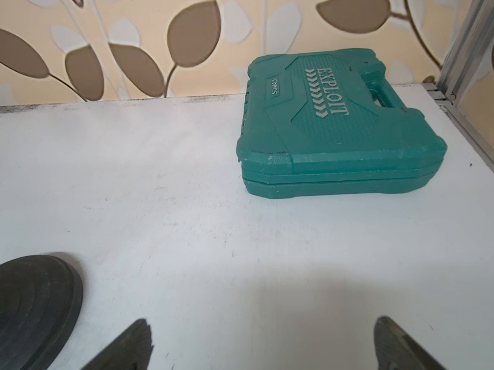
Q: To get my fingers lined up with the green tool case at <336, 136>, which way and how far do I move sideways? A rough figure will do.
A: Right 7 cm
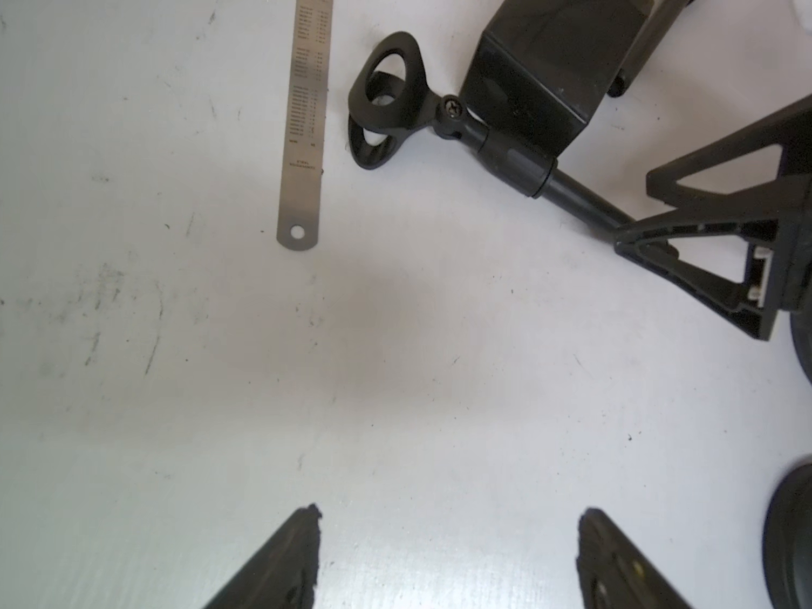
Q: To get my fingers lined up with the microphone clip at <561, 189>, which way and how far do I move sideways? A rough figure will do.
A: Right 7 cm
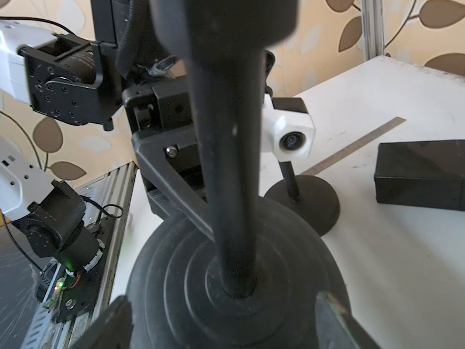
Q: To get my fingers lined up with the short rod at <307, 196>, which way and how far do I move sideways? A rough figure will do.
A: Right 13 cm
